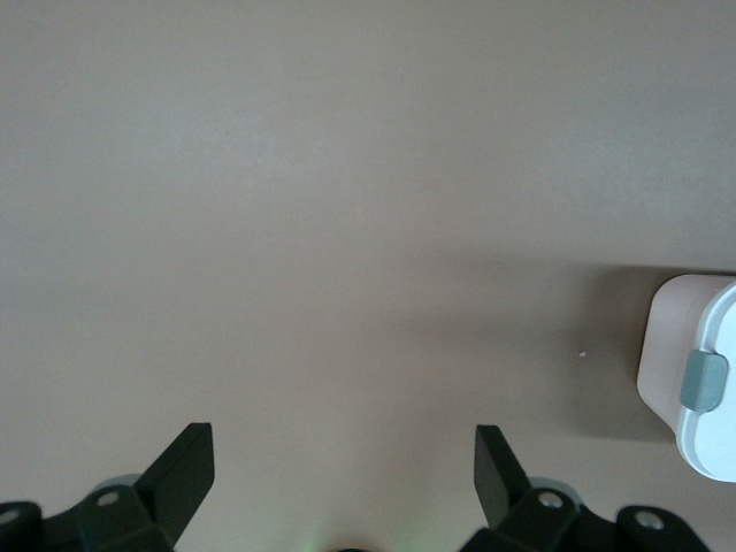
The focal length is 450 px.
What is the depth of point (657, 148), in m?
0.58
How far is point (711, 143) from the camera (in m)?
0.57
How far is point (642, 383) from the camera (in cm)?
60.7
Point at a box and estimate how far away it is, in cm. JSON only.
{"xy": [695, 390], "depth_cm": 47.2}
